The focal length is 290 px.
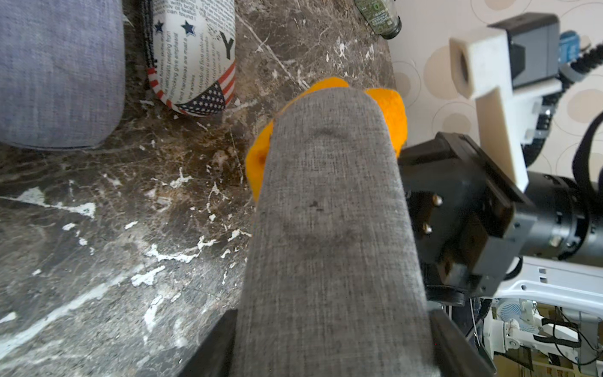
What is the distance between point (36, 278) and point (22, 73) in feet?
0.305

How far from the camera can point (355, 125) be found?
13.2cm

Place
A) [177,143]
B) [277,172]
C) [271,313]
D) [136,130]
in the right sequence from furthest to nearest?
[177,143]
[136,130]
[277,172]
[271,313]

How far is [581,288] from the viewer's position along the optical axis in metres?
0.315

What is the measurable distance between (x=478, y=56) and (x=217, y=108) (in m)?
0.170

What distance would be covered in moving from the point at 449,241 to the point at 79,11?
23.4 cm

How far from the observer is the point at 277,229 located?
102mm

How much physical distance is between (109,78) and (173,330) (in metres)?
0.153

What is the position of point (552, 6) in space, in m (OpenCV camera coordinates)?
(0.439, -0.297, 0.435)

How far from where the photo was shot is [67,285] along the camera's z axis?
0.556ft

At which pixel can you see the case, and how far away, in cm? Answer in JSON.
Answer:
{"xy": [332, 240], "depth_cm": 9.7}

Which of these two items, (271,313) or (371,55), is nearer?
(271,313)

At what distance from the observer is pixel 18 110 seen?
0.129 metres

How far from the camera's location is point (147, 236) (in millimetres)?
200

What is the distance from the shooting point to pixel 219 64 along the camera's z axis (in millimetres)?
204

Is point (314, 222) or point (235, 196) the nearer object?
point (314, 222)

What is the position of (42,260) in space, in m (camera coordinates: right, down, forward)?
(-0.128, 0.032, 0.162)

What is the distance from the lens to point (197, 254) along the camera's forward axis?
22.6 cm
